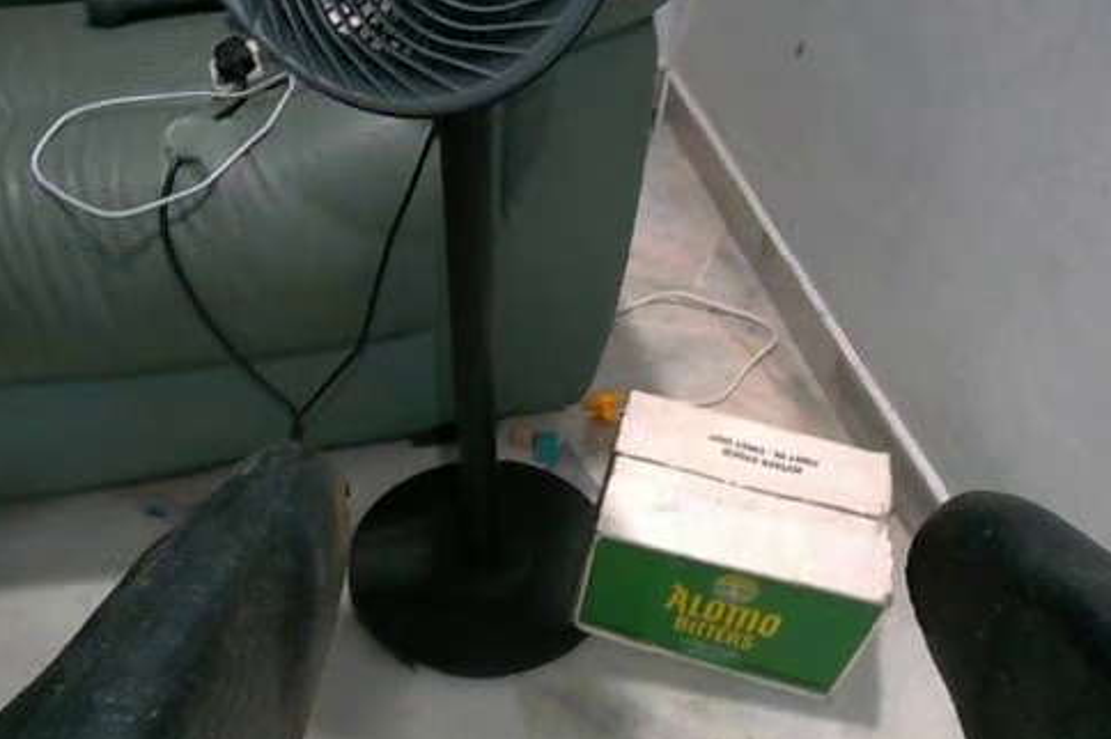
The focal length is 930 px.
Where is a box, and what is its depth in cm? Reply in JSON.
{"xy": [740, 556], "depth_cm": 83.6}
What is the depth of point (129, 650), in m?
0.064
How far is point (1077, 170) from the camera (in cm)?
78.3
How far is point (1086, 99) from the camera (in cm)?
76.4
